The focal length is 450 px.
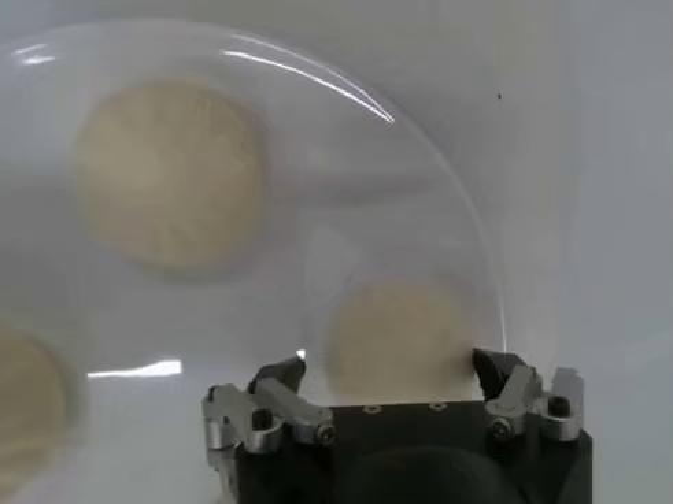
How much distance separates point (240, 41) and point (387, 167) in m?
0.095

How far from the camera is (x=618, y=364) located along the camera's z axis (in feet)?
0.967

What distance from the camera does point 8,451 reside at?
0.199m

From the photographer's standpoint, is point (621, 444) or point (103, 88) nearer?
point (103, 88)

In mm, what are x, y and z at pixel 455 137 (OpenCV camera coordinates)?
(72, -68, 267)

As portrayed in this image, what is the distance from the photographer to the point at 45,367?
0.205 metres

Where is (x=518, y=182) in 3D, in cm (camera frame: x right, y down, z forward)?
(11.5, -4.3, 27.7)

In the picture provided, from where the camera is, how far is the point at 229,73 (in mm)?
222

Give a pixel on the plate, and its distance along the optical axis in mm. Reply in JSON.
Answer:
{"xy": [335, 178], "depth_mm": 242}

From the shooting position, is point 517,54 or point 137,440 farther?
point 517,54

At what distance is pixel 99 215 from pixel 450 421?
0.175 meters

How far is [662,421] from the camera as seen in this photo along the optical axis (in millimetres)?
303

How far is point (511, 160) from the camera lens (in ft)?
0.907

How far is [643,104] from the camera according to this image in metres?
0.305

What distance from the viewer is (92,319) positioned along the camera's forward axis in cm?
21.2

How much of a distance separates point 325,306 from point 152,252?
0.290 feet

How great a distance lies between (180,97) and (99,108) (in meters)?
0.035
